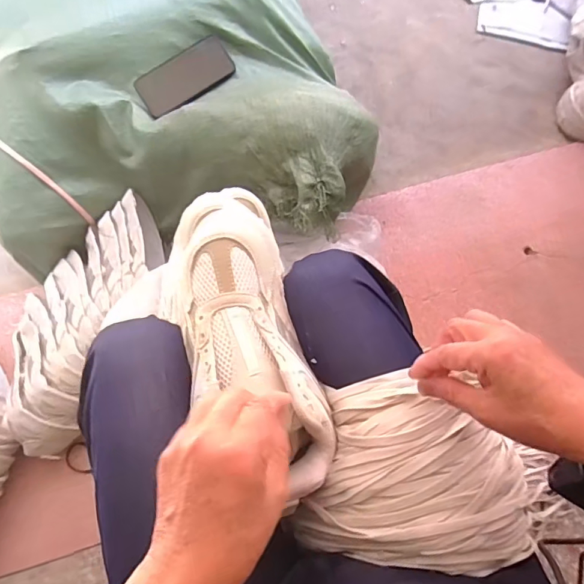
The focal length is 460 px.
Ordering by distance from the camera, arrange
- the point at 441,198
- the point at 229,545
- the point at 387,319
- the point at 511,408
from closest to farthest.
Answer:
the point at 229,545 < the point at 511,408 < the point at 387,319 < the point at 441,198

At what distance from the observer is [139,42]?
76.5cm

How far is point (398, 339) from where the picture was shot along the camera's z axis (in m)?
0.413

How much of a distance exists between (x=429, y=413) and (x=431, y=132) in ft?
2.936

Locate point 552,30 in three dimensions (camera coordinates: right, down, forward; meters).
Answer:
(0.700, -0.703, 1.225)

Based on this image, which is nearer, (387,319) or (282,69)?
(387,319)

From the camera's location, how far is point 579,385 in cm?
27.7

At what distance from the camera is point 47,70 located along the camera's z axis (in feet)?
2.432

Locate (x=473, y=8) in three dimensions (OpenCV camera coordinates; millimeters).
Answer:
(502, -784, 1263)

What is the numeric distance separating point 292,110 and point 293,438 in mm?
492

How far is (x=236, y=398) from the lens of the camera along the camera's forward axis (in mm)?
275

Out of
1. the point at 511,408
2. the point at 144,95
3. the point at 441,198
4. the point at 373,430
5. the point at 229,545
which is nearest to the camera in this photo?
the point at 229,545

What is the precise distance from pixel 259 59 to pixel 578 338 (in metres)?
0.828

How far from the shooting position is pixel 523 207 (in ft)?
3.430

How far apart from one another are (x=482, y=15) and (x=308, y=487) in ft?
4.521

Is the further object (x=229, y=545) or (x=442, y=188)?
(x=442, y=188)

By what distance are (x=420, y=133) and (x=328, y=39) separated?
1.313 ft

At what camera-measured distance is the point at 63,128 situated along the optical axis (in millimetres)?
752

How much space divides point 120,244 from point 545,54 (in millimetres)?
1142

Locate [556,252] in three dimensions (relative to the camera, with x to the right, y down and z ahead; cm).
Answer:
(57.1, -8.5, 98.3)

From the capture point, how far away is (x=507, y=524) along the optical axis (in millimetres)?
352

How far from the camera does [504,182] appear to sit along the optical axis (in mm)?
1039

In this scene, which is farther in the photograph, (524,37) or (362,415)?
(524,37)
